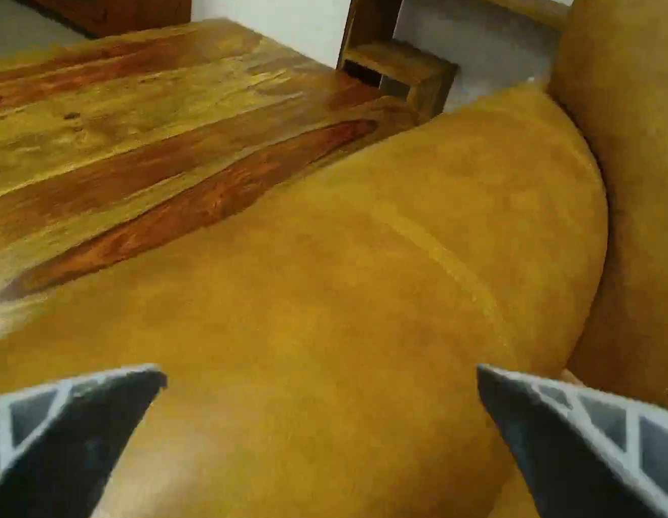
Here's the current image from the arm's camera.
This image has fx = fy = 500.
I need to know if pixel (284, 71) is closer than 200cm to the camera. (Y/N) Y
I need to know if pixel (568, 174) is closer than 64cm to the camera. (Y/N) Y
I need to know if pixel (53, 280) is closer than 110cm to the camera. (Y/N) Y
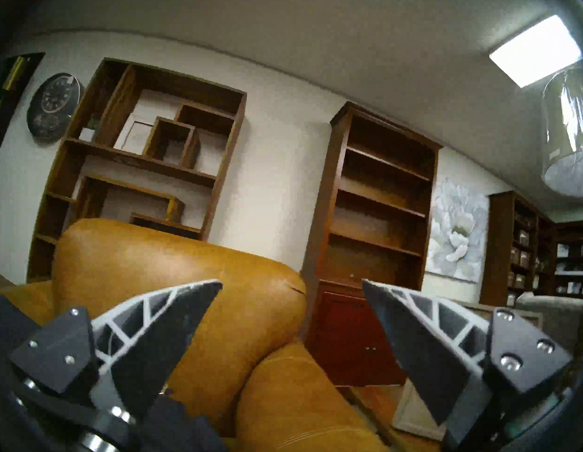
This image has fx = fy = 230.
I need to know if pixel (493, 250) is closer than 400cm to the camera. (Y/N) Y
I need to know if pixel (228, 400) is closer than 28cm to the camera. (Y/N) N
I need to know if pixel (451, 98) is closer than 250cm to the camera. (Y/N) Y
